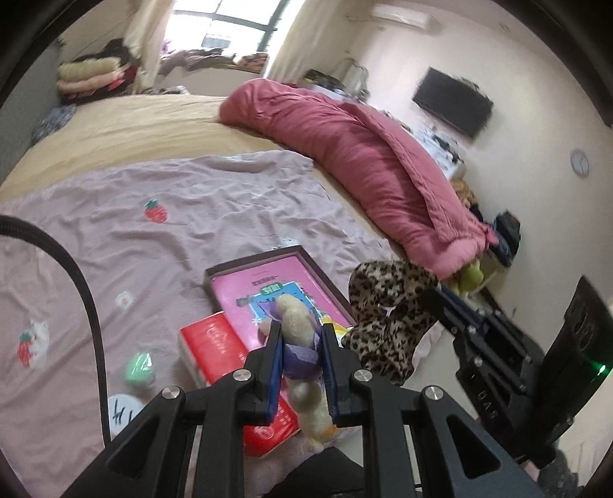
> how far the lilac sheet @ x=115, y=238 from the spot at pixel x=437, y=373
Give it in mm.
1530mm
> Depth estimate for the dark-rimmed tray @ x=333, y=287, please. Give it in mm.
483mm
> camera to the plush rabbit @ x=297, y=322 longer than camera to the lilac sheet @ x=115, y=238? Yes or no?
no
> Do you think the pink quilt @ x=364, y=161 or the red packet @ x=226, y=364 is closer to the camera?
the red packet
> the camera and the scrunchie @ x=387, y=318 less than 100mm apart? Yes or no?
no
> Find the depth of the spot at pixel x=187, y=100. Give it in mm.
1086mm
